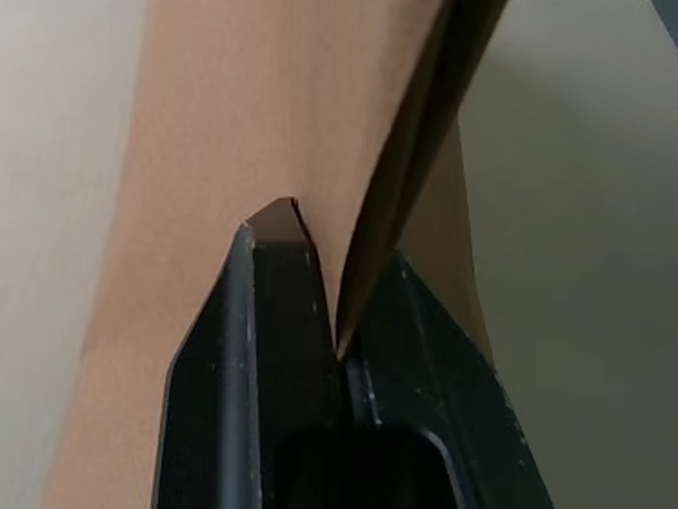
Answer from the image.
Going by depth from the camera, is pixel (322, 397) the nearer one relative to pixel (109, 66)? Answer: Yes
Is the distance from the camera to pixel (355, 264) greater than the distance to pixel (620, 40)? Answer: No
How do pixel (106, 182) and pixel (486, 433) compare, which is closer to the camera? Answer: pixel (486, 433)
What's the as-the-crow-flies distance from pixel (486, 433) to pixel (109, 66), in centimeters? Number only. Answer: 19
